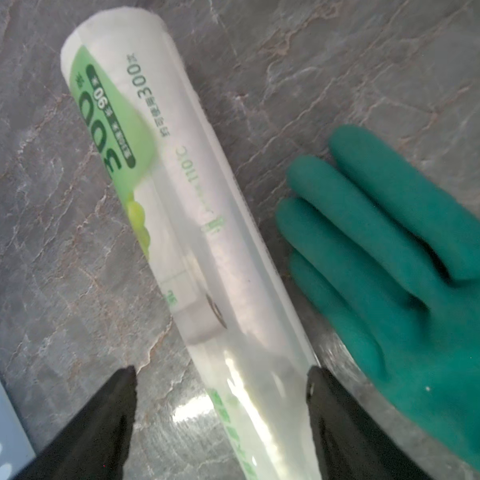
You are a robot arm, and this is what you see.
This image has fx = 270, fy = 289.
Question: For alignment with the green glove seen at (x=435, y=291), would you move the gripper left or right?
Answer: right

Question: To line the tool tip up with the green glove seen at (x=435, y=291), do you move up or down in the image?
Answer: up

Question: distance from camera to the green glove seen at (x=435, y=291) (metres)?
Answer: about 0.096 meters

